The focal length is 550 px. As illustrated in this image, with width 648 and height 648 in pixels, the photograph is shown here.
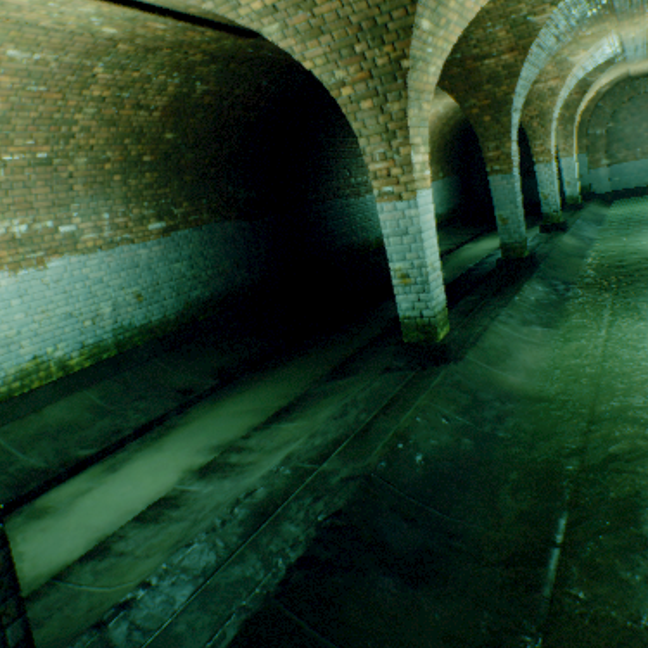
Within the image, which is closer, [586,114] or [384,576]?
[384,576]

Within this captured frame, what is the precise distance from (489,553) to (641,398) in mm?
2900

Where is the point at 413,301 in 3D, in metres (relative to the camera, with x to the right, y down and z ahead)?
(0.99, -0.27, 6.07)

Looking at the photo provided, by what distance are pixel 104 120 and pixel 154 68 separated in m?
1.03

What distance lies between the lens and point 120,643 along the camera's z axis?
9.79 feet

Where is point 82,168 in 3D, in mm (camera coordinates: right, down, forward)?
(-3452, -2246, 7739)

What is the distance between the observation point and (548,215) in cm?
1434

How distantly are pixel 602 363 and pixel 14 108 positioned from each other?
24.8ft

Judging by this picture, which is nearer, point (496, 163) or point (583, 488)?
point (583, 488)

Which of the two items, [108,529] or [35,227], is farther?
[35,227]

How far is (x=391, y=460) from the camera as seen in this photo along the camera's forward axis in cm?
431

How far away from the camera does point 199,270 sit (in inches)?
393

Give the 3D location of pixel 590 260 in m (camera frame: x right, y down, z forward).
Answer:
(5.60, -1.38, 11.45)

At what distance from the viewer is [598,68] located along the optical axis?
15544mm

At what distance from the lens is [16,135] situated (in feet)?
22.0

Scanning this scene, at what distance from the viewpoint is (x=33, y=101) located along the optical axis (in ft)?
21.6

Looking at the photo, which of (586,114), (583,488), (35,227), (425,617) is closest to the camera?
(425,617)

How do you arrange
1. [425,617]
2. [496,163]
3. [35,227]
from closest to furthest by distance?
[425,617] < [35,227] < [496,163]

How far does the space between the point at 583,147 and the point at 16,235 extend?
21.4 m

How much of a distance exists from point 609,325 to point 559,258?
159 inches

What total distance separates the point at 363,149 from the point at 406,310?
71.7 inches

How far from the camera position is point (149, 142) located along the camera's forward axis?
856 centimetres

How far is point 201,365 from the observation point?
29.4ft
